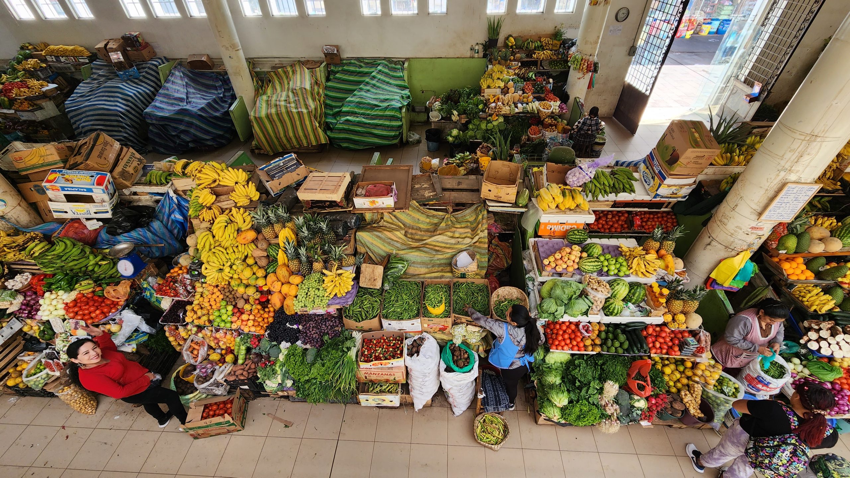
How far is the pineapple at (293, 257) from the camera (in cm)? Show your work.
Opposite edges: (288, 241), (294, 273)
Actual span ≈ 36.8 cm
Span in the image = √((294 - 288)² + (273 - 241)²) = 33 px
Focal length ≈ 350 px
Depth = focal length · actual span / span in the image = 350 · 36.8 / 33 = 390.3 cm
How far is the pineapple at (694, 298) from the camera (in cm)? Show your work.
Opposite edges: (701, 285), (682, 313)
Actual span ≈ 34.5 cm
Span in the image = √((701 - 682)² + (313 - 285)²) = 34 px
Depth = focal length · actual span / span in the image = 350 · 34.5 / 34 = 355.1 cm
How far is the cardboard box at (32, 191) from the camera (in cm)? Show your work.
Opposite edges: (17, 184), (48, 199)
Actual span ≈ 42.4 cm
Span in the image = √((48 - 17)² + (199 - 184)²) = 34 px
Depth = focal length · actual span / span in the image = 350 · 42.4 / 34 = 436.5 cm
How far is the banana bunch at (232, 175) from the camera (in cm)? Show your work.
Opposite edges: (219, 174), (248, 179)
Actual span ≈ 35.6 cm
Span in the image = √((248 - 219)² + (179 - 174)²) = 29 px
Depth = focal length · actual span / span in the image = 350 · 35.6 / 29 = 429.7 cm
